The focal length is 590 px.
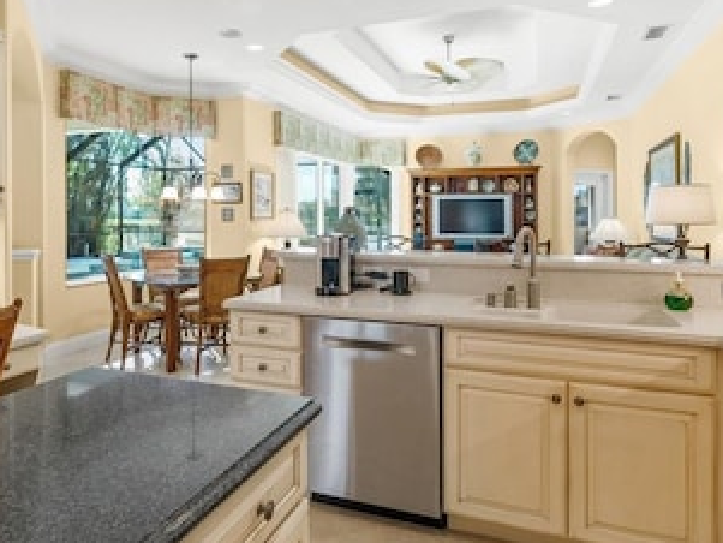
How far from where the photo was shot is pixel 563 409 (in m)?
2.35

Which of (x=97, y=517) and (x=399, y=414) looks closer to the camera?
(x=97, y=517)

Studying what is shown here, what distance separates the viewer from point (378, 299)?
9.72ft

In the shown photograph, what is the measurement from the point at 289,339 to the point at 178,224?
4.29m

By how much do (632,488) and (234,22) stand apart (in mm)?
3792

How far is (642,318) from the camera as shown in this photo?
2650 millimetres

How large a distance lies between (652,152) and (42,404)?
6414mm

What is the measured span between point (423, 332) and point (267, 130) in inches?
191

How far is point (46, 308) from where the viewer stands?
16.3 ft

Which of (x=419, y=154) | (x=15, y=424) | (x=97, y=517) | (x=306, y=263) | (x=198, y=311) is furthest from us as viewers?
(x=419, y=154)

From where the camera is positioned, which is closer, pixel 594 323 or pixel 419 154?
pixel 594 323

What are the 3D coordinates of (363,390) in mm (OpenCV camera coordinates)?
(-7, 512, 2627)

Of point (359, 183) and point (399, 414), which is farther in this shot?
point (359, 183)

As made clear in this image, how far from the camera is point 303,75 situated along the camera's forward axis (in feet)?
20.0

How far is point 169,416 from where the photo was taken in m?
1.17

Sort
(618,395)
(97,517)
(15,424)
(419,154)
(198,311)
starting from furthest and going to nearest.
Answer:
1. (419,154)
2. (198,311)
3. (618,395)
4. (15,424)
5. (97,517)

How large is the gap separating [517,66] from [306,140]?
2.68 m

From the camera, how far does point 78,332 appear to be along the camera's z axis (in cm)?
535

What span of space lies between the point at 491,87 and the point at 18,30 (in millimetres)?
5658

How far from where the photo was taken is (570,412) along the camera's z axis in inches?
92.2

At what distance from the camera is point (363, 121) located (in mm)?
8423

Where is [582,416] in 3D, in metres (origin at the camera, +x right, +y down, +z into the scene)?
(0.81, 0.54, 2.33)

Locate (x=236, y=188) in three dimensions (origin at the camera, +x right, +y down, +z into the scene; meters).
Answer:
(-1.32, -0.87, 5.99)
